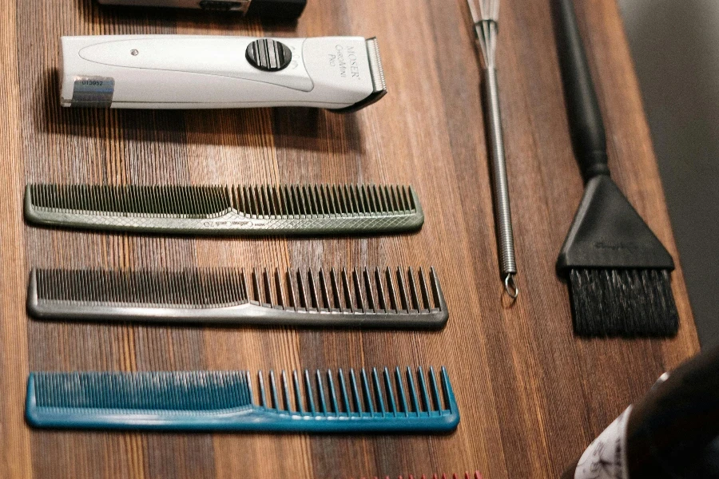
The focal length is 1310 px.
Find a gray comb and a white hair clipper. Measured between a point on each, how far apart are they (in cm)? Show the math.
Gray comb: pixel (241, 296), depth ≈ 57.2 cm
White hair clipper: pixel (220, 71), depth ≈ 59.1 cm
Offset in the image plane ≈ 10.2 cm
Depth offset = 59.1 - 57.2 = 1.9 cm
Straight-line distance = sqrt(offset in the image plane^2 + depth offset^2) = sqrt(10.2^2 + 1.9^2) = 10.4 cm
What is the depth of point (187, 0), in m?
0.624
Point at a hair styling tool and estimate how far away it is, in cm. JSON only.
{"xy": [246, 402], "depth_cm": 55.1}
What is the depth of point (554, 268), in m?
0.630
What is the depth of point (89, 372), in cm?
54.1
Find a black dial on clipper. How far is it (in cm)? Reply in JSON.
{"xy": [268, 55], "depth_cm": 60.2}
